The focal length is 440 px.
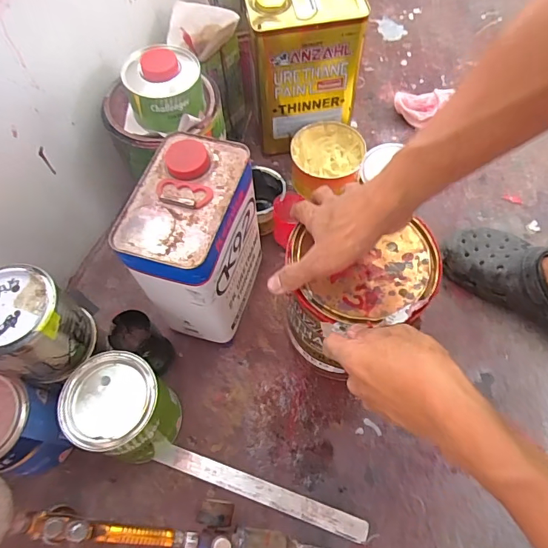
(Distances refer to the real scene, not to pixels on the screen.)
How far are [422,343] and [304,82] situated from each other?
494 mm

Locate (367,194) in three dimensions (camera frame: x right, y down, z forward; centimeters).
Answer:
(7.6, -6.4, 35.3)

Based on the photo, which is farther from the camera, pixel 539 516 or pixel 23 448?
pixel 23 448

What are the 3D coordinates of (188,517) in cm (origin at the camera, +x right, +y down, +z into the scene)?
(-10.6, 30.1, 53.9)

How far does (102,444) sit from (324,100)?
0.594 m

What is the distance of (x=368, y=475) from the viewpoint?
0.566 meters

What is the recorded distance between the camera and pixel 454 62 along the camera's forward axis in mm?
921

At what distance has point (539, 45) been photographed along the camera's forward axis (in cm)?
24.9

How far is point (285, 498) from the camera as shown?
1.810 ft

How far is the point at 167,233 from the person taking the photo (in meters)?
0.452

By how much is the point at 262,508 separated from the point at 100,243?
48.9 centimetres

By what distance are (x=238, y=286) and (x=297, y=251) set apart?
5.47 inches

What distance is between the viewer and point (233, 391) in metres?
0.619

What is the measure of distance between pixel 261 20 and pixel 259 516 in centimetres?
66.1

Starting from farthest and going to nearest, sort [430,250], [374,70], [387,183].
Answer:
[374,70] → [430,250] → [387,183]

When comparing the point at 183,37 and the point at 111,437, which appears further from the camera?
the point at 183,37

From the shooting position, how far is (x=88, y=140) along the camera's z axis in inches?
25.42

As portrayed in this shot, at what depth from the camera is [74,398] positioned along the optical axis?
1.626 feet

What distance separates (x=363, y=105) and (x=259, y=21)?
0.322 m

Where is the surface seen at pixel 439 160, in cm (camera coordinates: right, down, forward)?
(12.1, -8.3, 31.9)

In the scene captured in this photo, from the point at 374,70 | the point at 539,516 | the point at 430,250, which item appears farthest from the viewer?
the point at 374,70

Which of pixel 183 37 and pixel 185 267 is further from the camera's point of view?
pixel 183 37

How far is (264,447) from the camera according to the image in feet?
1.912
